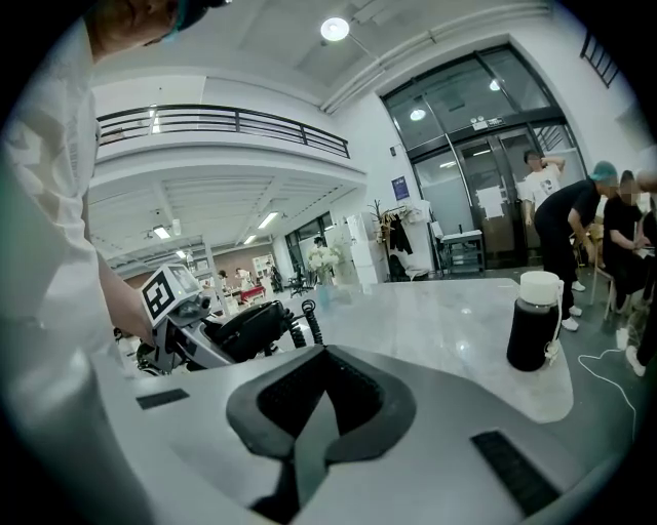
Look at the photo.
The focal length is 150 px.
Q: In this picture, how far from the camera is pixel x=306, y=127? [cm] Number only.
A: 233.8
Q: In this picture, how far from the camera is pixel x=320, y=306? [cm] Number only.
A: 74.5
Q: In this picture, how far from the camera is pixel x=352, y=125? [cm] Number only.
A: 281.2
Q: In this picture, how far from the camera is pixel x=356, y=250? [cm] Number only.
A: 316.1
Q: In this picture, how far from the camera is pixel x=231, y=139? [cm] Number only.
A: 135.5
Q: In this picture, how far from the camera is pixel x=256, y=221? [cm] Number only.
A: 359.8
